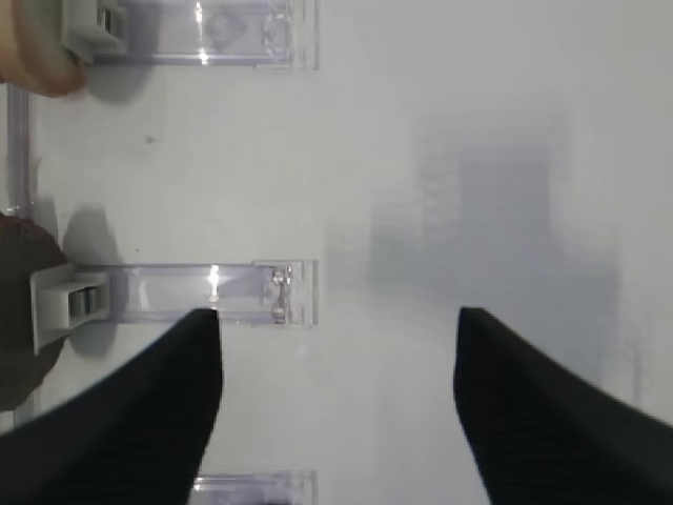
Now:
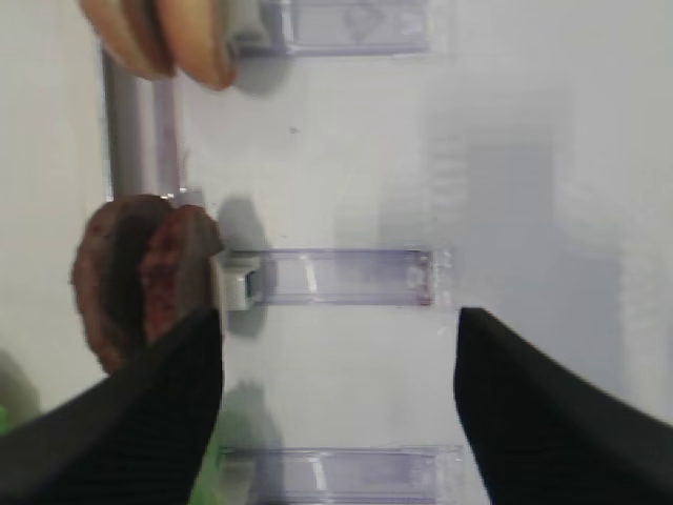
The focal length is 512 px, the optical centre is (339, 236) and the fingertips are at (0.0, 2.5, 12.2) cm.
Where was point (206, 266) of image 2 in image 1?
[27, 282]
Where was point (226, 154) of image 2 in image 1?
[79, 163]
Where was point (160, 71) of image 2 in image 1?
out of view
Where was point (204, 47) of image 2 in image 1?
[10, 50]
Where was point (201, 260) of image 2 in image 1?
[23, 275]
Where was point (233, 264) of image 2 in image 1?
[76, 279]
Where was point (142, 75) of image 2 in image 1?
out of view
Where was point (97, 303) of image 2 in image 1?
out of view
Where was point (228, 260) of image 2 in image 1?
[72, 275]
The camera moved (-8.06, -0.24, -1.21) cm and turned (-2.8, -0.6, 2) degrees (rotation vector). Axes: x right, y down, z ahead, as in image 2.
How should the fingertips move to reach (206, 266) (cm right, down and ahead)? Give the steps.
Match in image 1: (27, 282)
Lens distortion: small
Without the rotation = (27, 282) rotated by (2.8, 0.6, -2) degrees = (37, 267)
Disparity in x = 37 − 206 = -169 px
Pixels from centre = 37 − 339 = -302 px
Depth = (focal length × move right − pixels from centre × move ahead) / disparity = (512 × (-8.06) − (-302) × (-1.21)) / (-169) = (-4126.72 − 365.42) / (-169) = -4492.14 / (-169) = 26.6 cm
Right of the camera = (x − centre x) × depth / focal length = (206 − 339) × 26.6 / 512 = -6.9 cm
Down from the camera = (y − centre y) × depth / focal length = (266 − 236) × 26.6 / 512 = 1.6 cm
Offset = (right, down, depth) − fingertips = (-6.9, 1.6, 26.6) − (0.0, 2.5, 12.2) = (-6.9, -0.9, 14.4) cm
Would closing now pinch that exact spot? no
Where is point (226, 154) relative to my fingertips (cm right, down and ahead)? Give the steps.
Match in image 1: (79, 163)
Lens distortion: small
Without the rotation = (79, 163) rotated by (2.8, 0.6, -2) degrees = (81, 147)
Disparity in x = 81 − 226 = -145 px
Pixels from centre = 81 − 339 = -258 px
Depth = (focal length × move right − pixels from centre × move ahead) / disparity = (512 × (-8.06) − (-258) × (-1.21)) / (-145) = (-4126.72 − 312.18) / (-145) = -4438.9 / (-145) = 30.6 cm
Right of the camera = (x − centre x) × depth / focal length = (226 − 339) × 30.6 / 512 = -6.8 cm
Down from the camera = (y − centre y) × depth / focal length = (154 − 236) × 30.6 / 512 = -4.9 cm
Offset = (right, down, depth) − fingertips = (-6.8, -4.9, 30.6) − (0.0, 2.5, 12.2) = (-6.8, -7.4, 18.4) cm
Would closing now pinch that exact spot? no
